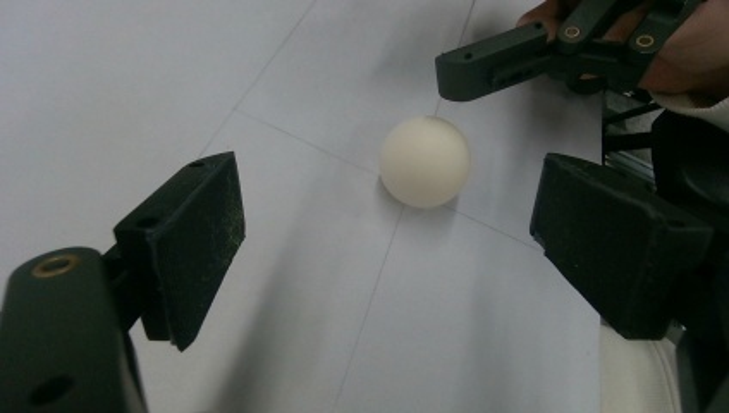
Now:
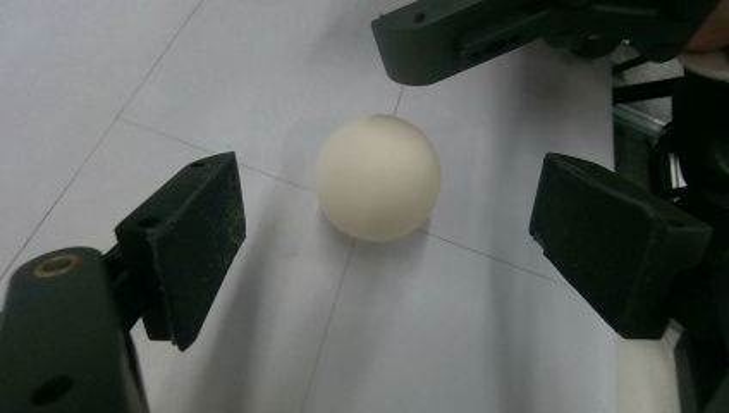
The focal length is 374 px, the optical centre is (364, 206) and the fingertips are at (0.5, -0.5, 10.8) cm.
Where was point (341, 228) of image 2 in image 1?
[396, 196]
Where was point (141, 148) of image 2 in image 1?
[251, 132]
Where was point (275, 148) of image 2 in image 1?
[345, 139]
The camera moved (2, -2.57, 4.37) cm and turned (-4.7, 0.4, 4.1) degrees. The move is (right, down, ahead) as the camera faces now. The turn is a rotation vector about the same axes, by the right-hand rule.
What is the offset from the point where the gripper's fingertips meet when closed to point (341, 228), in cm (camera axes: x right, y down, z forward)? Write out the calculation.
Same point in image 1: (396, 196)
Lens distortion: small
Corrected for the turn = (396, 196) rotated by (4.7, -0.4, -4.1) degrees = (392, 163)
Shift in y = 163 − 228 = -65 px
Pixels from centre = 163 − 206 = -43 px
Depth = (focal length × move down − pixels from centre × move ahead) ÷ shift = (374 × (-2.57) − (-43) × 4.37) ÷ (-65) = (-961.18 − (-187.91)) ÷ (-65) = -773.27 ÷ (-65) = 11.9 cm
Right of the camera = (x − centre x) × depth ÷ focal length = (341 − 364) × 11.9 ÷ 374 = -0.7 cm
Down from the camera = (y − centre y) × depth ÷ focal length = (228 − 206) × 11.9 ÷ 374 = 0.7 cm
Offset = (right, down, depth) − fingertips = (-0.7, 0.7, 11.9) − (0.5, -0.5, 10.8) = (-1.2, 1.2, 1.1) cm
Between the fingers? maybe
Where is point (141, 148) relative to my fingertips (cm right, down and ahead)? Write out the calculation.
Same point in image 1: (251, 132)
Lens distortion: small
Corrected for the turn = (251, 132) rotated by (4.7, -0.4, -4.1) degrees = (240, 108)
Shift in x = 240 − 141 = 99 px
Pixels from centre = 240 − 364 = -124 px
Depth = (focal length × move right − pixels from centre × move ahead) ÷ shift = (374 × 2 − (-124) × 4.37) ÷ 99 = (748 − (-541.88)) ÷ 99 = 1289.88 ÷ 99 = 13.0 cm
Right of the camera = (x − centre x) × depth ÷ focal length = (141 − 364) × 13.0 ÷ 374 = -7.8 cm
Down from the camera = (y − centre y) × depth ÷ focal length = (148 − 206) × 13.0 ÷ 374 = -2.0 cm
Offset = (right, down, depth) − fingertips = (-7.8, -2.0, 13.0) − (0.5, -0.5, 10.8) = (-8.3, -1.5, 2.2) cm
Between the fingers? no
